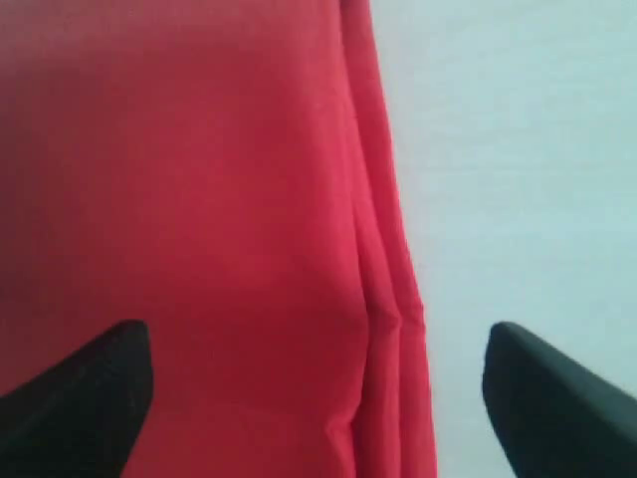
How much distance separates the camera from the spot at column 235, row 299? I'd say 0.171 m.
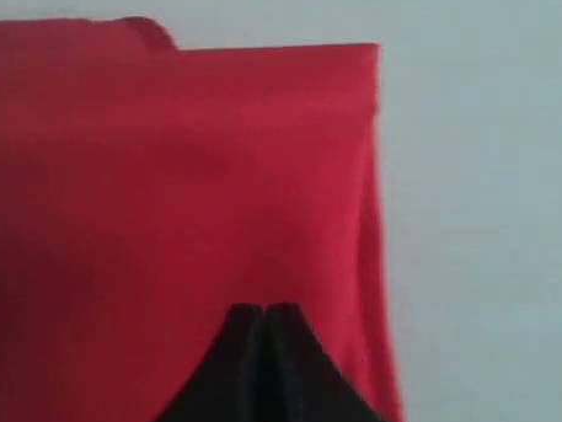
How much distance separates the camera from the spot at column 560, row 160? I'd say 0.189 m.
